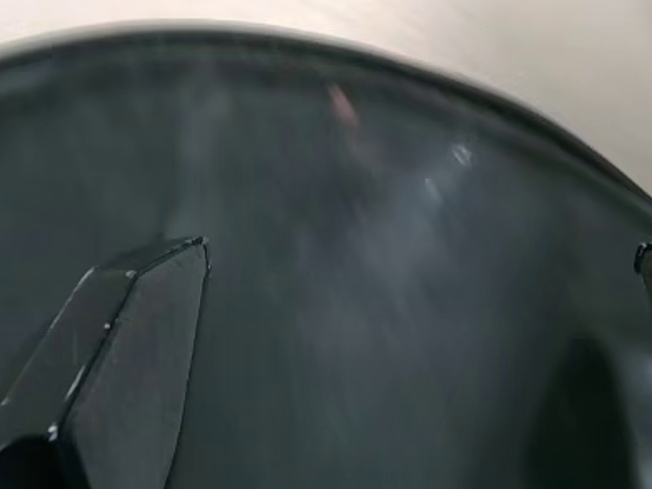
Input: distance from camera to the surface at (529, 151) (centimeters)?
Output: 13.0 centimetres
Input: What's the camera's distance to the surface at (300, 102) (centimeters)?
Output: 13.1 centimetres
Input: please estimate depth for the surface at (122, 65)
Measure in centimeters.
Output: 13.1 centimetres
Input: Is the surface at (64, 373) further away from the camera than the surface at (384, 110)? Yes or no?
Output: no
Input: i need the depth for the surface at (304, 287)
Measure in centimeters.
Output: 11.1 centimetres
Input: Depth reading at the surface at (459, 441) (centimeters)?
Output: 9.8 centimetres
Input: dist the surface at (459, 441) to the surface at (529, 151) (centimeters)?
Output: 6.2 centimetres
